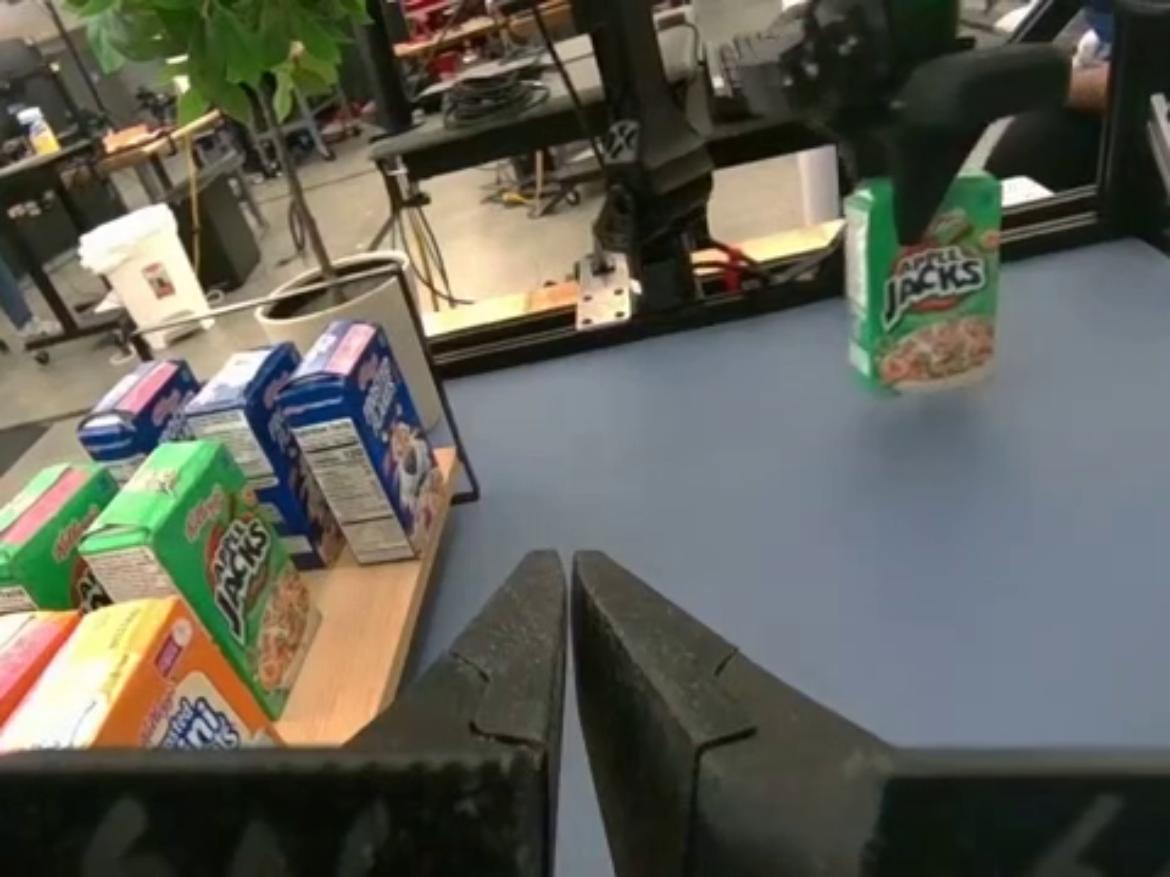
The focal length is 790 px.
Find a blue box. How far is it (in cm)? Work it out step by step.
Pixel: (349, 410)
Opposite edges: (320, 336), (407, 556)
Span in pixels = sqrt((407 - 320)^2 + (556 - 336)^2) = 237 px
True span: about 13.2 cm
Distance from the camera = focal length * true span / span in pixels = 790 * 13.2 / 237 = 44.0 cm
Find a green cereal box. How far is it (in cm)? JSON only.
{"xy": [181, 539], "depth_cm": 34.0}
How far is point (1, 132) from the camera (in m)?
3.577
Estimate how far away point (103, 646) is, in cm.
25.9
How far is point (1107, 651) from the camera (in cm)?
33.7
